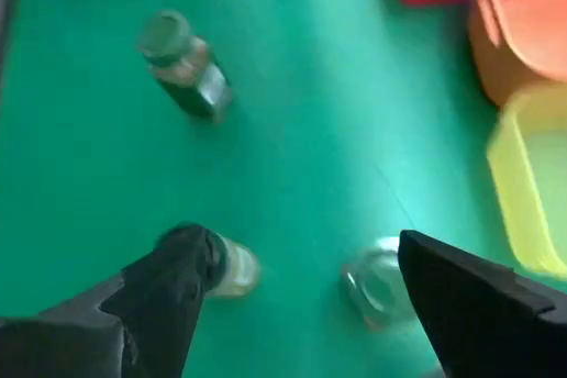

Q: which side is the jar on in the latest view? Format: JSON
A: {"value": "left"}
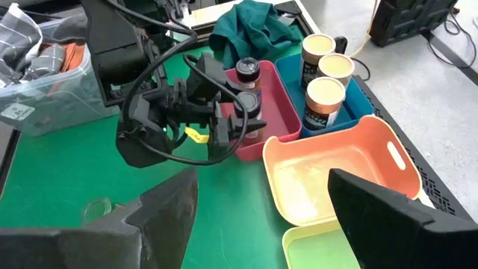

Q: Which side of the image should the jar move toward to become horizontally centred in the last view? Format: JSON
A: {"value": "left"}
